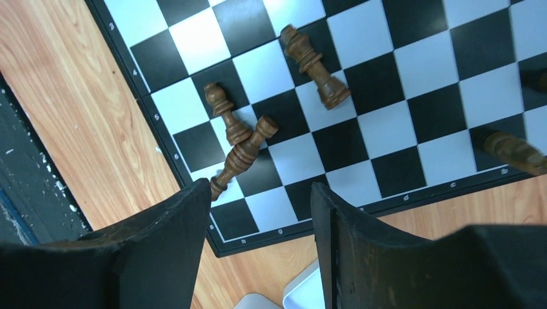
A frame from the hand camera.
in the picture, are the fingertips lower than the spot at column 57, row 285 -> no
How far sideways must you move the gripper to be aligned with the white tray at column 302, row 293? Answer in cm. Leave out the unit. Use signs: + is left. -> -3.5
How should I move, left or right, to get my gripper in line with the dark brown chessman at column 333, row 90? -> right
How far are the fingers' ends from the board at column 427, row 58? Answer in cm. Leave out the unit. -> 12.6
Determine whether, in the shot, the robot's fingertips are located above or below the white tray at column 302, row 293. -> above
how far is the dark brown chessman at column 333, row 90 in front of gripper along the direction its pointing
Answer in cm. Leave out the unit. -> 5.2
